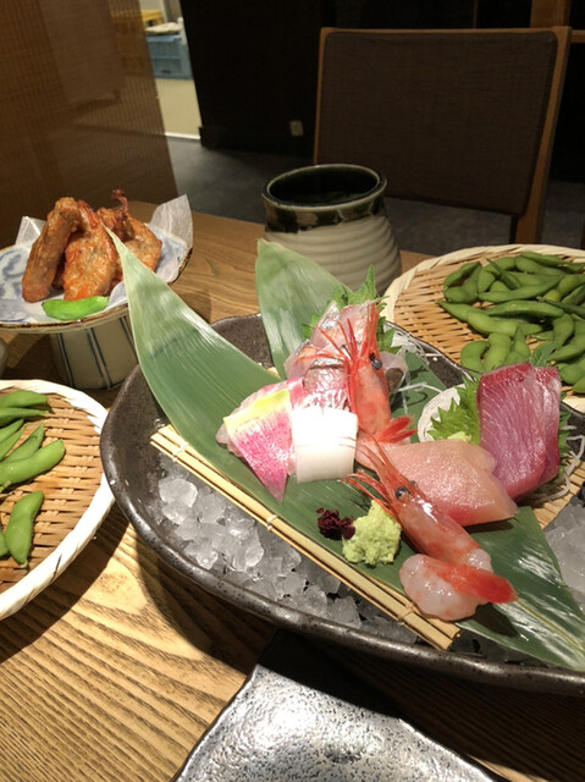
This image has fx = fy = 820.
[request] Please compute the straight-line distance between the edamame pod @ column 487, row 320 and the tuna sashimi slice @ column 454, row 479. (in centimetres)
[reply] 19.4 centimetres.
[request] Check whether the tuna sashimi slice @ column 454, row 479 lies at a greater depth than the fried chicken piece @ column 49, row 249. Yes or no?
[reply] No.
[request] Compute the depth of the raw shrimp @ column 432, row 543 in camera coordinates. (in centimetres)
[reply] 33.6 centimetres.
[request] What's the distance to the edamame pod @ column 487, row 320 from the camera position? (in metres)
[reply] 0.520 metres.
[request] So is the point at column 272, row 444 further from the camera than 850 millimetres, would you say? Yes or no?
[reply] No.
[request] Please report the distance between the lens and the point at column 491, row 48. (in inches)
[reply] 26.5 inches.
